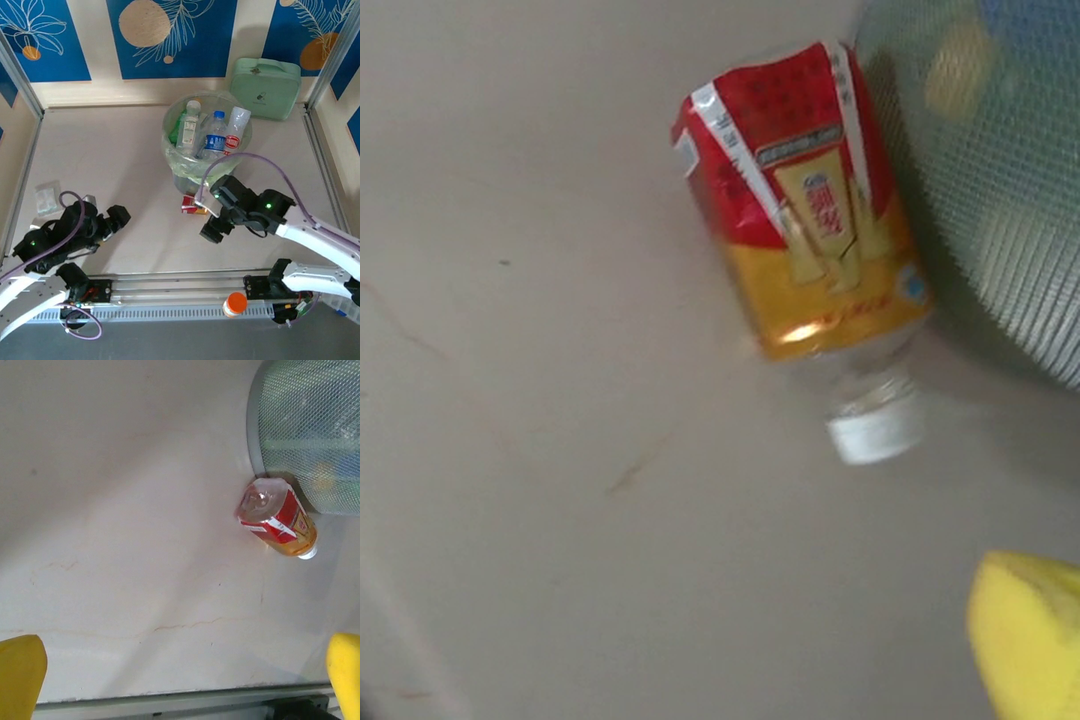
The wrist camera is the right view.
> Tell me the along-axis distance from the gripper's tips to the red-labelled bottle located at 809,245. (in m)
For the fingertips to be even with the red-labelled bottle located at 809,245, the arm must advance 0.125 m.
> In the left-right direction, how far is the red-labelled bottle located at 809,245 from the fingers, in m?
The side-to-side move that centers the gripper on the red-labelled bottle located at 809,245 is 0.048 m to the right.
